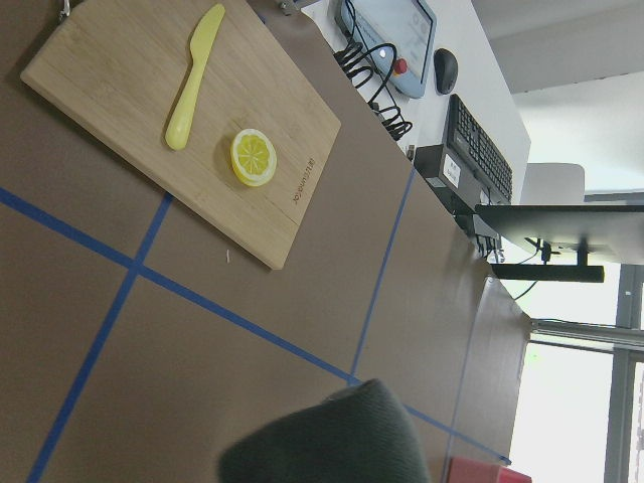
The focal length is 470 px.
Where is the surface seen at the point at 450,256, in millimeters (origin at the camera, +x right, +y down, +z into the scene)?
(268, 25, 983)

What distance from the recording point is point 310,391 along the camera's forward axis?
0.654m

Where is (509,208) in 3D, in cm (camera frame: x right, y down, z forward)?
(38.3, -7.3, 95.8)

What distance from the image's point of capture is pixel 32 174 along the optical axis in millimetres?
387

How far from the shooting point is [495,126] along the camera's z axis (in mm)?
1434

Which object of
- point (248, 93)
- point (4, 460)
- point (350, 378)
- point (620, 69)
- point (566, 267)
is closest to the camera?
point (4, 460)

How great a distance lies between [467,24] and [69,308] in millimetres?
1240

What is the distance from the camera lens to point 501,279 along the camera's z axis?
1210 mm

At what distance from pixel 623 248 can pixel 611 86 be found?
1398 mm

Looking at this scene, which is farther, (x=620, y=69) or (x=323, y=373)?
(x=620, y=69)

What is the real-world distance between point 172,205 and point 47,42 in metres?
0.178

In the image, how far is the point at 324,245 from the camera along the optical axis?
672 mm

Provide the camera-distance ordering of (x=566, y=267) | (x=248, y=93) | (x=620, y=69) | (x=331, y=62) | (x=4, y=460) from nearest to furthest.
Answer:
(x=4, y=460)
(x=248, y=93)
(x=331, y=62)
(x=566, y=267)
(x=620, y=69)

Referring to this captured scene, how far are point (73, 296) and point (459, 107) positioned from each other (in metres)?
1.046

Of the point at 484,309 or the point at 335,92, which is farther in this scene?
the point at 484,309

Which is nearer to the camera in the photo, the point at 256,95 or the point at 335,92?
the point at 256,95

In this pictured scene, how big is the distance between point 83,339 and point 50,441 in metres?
0.088

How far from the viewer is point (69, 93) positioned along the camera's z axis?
1.292 ft

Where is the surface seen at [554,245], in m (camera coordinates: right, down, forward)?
(0.548, 0.002, 1.104)

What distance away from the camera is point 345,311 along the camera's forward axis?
714 millimetres

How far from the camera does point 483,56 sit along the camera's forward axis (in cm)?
135.7

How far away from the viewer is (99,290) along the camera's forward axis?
43.0 centimetres

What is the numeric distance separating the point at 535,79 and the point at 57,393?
93.24 inches
